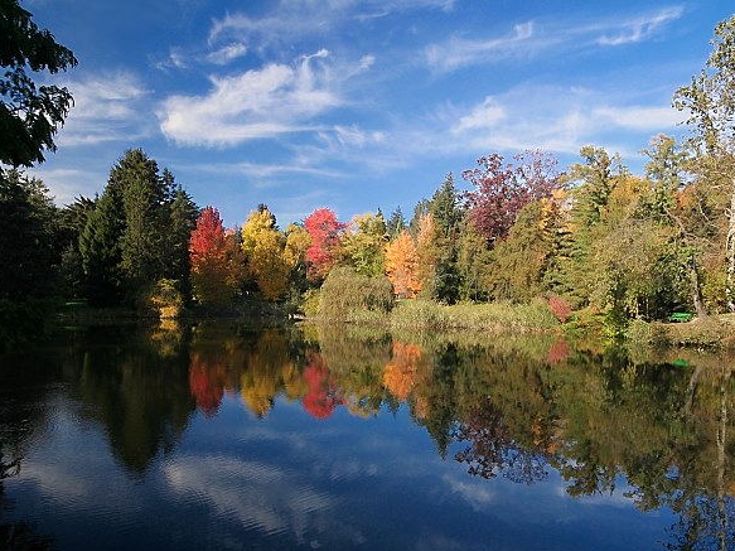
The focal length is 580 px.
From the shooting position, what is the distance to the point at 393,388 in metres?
14.3

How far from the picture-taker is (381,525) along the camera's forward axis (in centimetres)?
613

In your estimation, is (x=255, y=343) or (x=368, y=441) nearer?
(x=368, y=441)

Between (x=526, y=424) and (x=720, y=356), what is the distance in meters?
13.7

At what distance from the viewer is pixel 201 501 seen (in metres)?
6.64

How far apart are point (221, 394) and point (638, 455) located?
8.83 meters

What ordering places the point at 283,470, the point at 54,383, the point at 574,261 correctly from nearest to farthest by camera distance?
the point at 283,470
the point at 54,383
the point at 574,261

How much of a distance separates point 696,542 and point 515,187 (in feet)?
119

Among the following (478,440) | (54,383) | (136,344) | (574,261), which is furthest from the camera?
(574,261)

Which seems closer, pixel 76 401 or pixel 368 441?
pixel 368 441

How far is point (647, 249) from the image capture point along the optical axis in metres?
23.6

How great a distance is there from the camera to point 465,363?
60.8 feet

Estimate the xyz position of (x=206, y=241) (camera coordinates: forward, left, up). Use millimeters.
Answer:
(41825, 11520, 2375)

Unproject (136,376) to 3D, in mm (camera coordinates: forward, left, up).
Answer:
(15253, 6101, -2682)

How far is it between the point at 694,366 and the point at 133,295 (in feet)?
109

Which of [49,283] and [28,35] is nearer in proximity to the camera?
[28,35]

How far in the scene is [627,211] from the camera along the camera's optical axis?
26.2 meters

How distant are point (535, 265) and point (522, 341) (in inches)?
289

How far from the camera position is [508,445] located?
9074mm

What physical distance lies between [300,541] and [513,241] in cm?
2850

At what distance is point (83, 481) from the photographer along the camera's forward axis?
23.4ft

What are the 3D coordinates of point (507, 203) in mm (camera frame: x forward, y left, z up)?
(39987, -9649, 4901)

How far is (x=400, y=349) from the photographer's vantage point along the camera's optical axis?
22.6m
